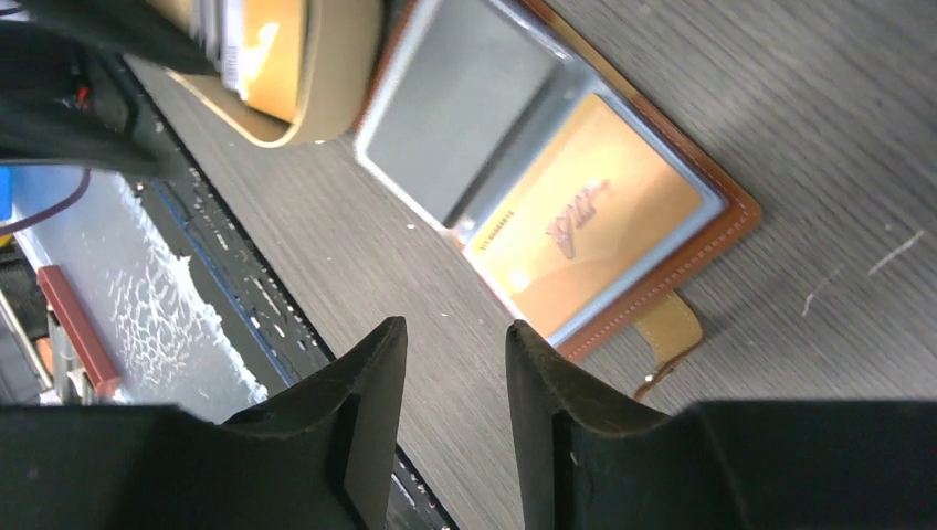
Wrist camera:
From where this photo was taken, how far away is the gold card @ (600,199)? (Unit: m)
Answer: approx. 0.170 m
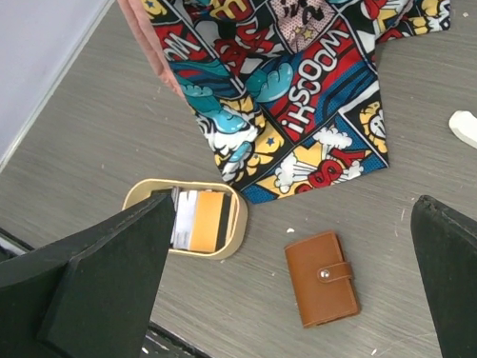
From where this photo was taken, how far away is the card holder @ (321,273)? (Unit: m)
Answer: approx. 0.508 m
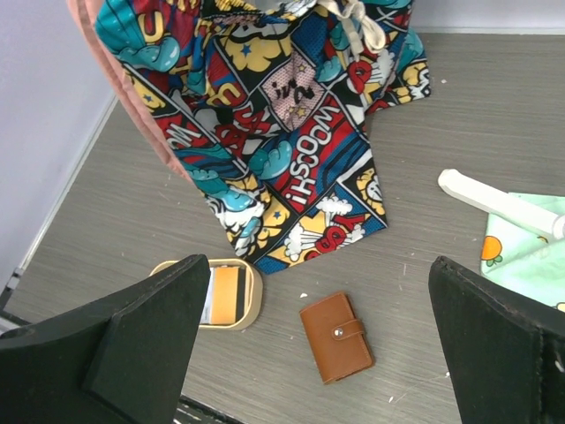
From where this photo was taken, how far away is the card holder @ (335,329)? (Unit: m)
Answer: approx. 0.509 m
